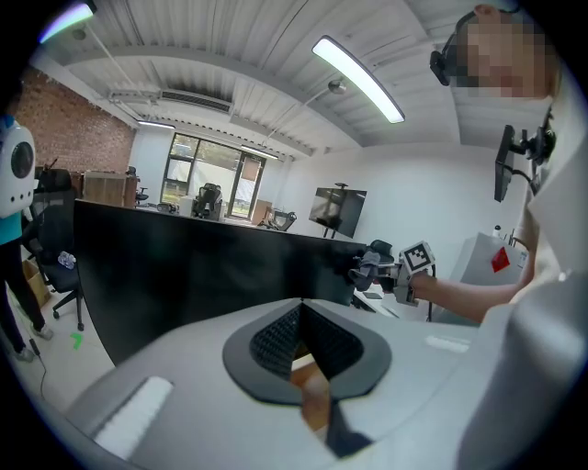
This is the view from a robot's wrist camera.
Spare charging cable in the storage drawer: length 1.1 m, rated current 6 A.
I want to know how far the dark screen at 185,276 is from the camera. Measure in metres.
Approximately 0.15 metres.
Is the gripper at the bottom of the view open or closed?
The tips look closed, meeting at a point.
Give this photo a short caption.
Wrist-camera view of a robotics workspace
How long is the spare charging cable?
The spare charging cable is 1.1 m long.
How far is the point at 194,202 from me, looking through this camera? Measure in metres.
Approximately 2.97 metres.
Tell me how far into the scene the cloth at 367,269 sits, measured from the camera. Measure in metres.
Approximately 0.36 metres.
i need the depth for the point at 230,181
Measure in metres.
Approximately 4.60 metres.
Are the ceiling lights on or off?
on
